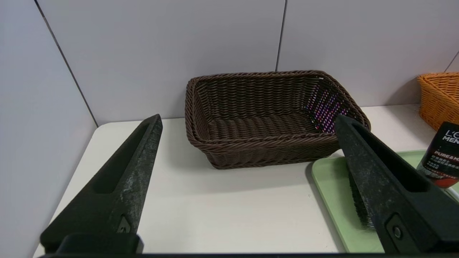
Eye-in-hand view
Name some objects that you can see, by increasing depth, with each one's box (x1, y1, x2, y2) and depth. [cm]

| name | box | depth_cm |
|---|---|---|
| black brush | [349, 172, 375, 231] | 33.7 |
| black facial cleanser tube | [417, 121, 459, 188] | 34.5 |
| green tray | [312, 150, 425, 253] | 40.6 |
| orange wicker basket | [418, 73, 459, 130] | 46.5 |
| dark brown wicker basket | [185, 71, 370, 169] | 51.5 |

